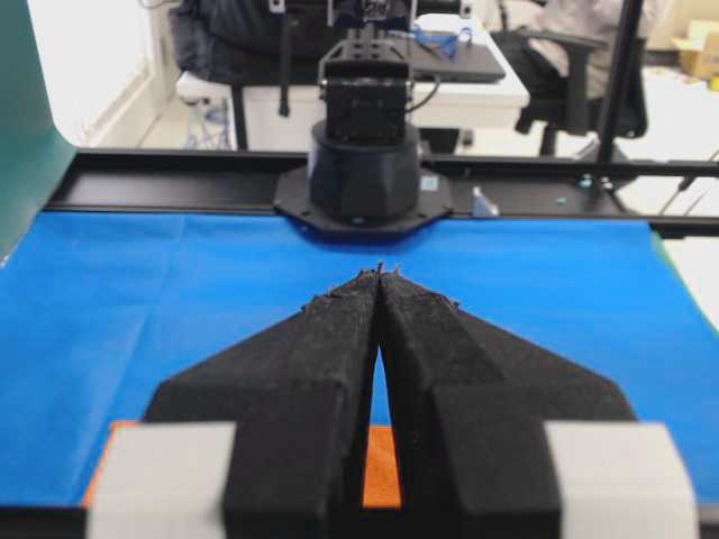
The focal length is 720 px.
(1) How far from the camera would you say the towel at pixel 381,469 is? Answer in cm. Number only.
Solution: 47.0
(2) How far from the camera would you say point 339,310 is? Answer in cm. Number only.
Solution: 11.7
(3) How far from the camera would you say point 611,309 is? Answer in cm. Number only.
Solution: 65.1
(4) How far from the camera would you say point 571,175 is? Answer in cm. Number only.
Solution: 92.0
